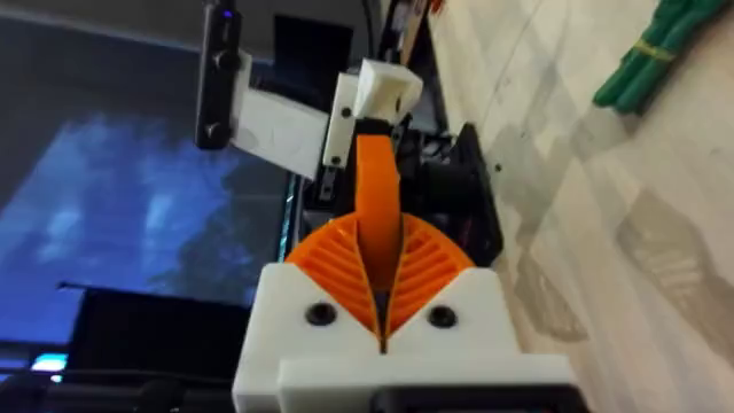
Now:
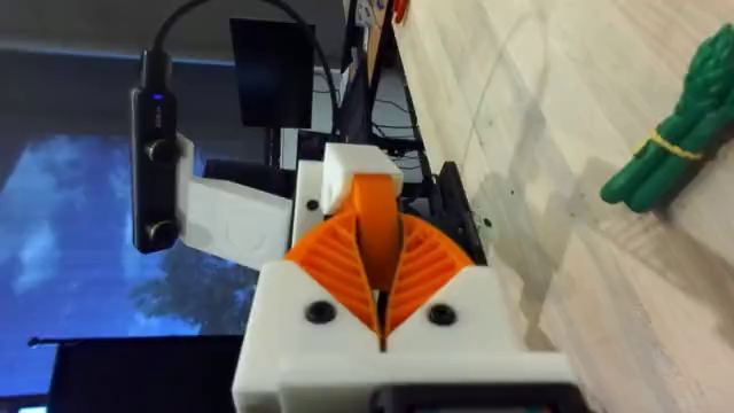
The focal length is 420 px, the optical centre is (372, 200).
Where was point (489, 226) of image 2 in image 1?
[499, 171]
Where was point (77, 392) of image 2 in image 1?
[95, 338]
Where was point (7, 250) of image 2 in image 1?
[45, 209]
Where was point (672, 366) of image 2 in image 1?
[638, 242]
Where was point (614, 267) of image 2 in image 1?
[600, 175]
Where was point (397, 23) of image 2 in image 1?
[434, 13]
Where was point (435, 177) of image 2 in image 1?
[454, 137]
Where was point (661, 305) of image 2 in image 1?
[634, 194]
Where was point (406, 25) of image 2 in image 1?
[442, 14]
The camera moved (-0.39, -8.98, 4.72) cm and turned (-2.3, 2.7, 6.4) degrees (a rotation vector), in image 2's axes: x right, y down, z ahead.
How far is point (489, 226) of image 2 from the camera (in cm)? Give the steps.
Same point in image 1: (499, 171)
Lens distortion: small
With the camera's turn undone = (499, 171) rotated by (2.3, -2.7, -6.4) degrees = (473, 142)
Parallax in y = 142 − 226 = -84 px
Pixels from centre = 142 − 200 = -58 px
Depth = (focal length × move down − pixels from centre × move ahead) ÷ parallax = (420 × (-8.98) − (-58) × 4.72) ÷ (-84) = (-3771.6 − (-273.76)) ÷ (-84) = -3497.84 ÷ (-84) = 41.6 cm
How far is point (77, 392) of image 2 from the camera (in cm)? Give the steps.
Same point in image 1: (95, 338)
Lens distortion: small
With the camera's turn undone = (95, 338) rotated by (2.3, -2.7, -6.4) degrees = (87, 355)
Parallax in y = 355 − 392 = -37 px
Pixels from centre = 355 − 200 = 155 px
Depth = (focal length × move down − pixels from centre × move ahead) ÷ parallax = (420 × (-8.98) − 155 × 4.72) ÷ (-37) = (-3771.6 − 731.6) ÷ (-37) = -4503.2 ÷ (-37) = 121.7 cm
